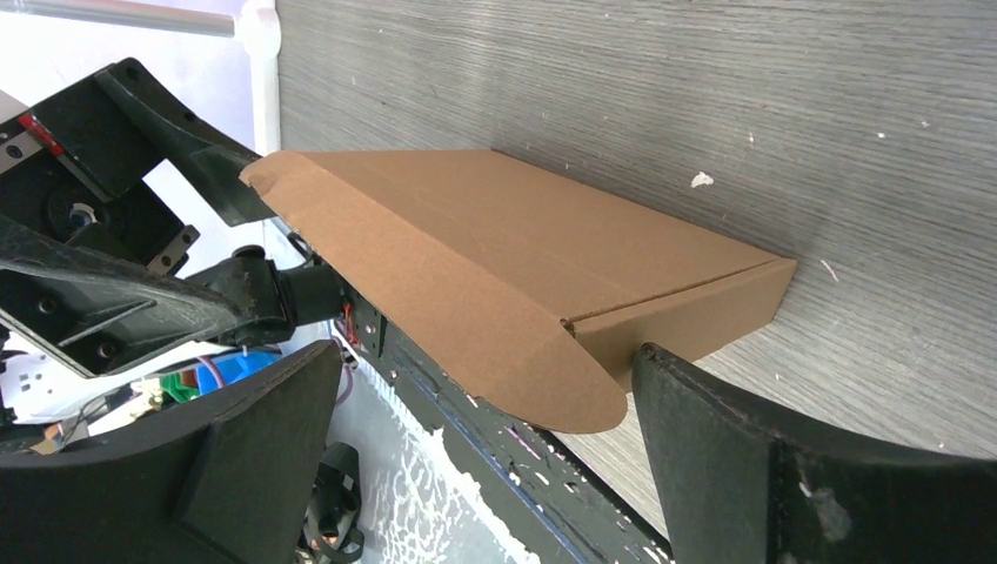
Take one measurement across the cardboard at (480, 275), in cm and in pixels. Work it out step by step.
True size ~ 19.1 cm
Edges: (261, 195), (700, 356)
Apparent size = sqrt((700 - 261)**2 + (356 - 195)**2) = 468 px
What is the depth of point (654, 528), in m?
0.292
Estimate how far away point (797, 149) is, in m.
0.196
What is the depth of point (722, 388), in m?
0.102
